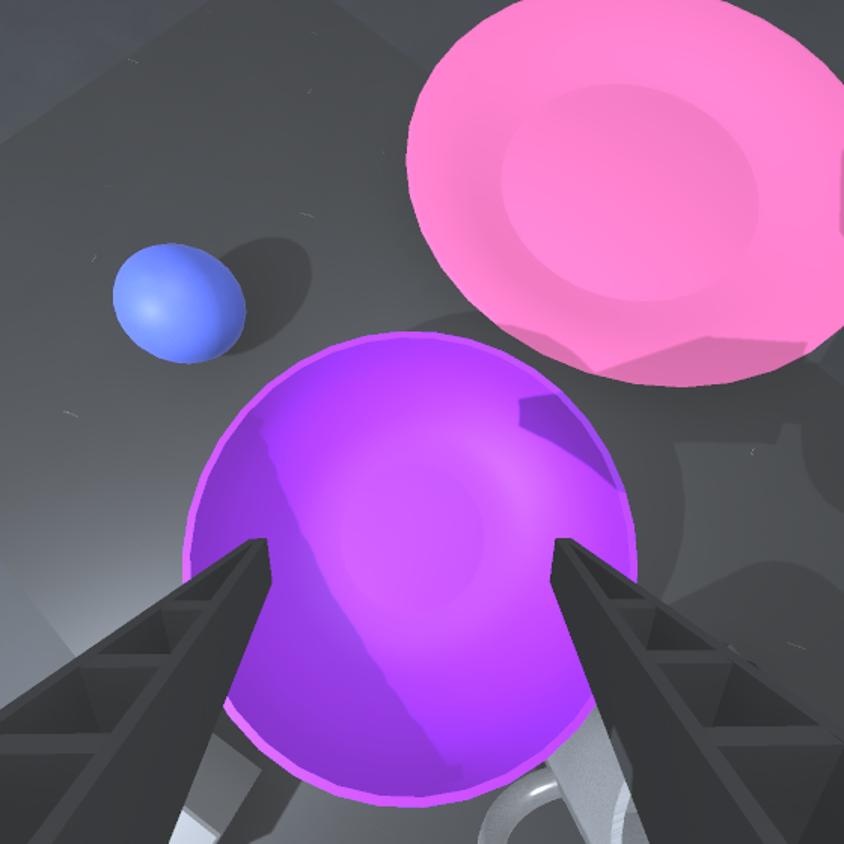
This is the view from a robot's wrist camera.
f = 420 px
How far are the fingers' ends from the plate at (x=638, y=186) in mm? -> about 270 millimeters
Q: how far are the fingertips from the bowl at (x=410, y=564) in mm? -> about 113 millimeters
need to line up on the ball, how much each way
Measure in mm. -> left 101 millimeters, up 51 millimeters
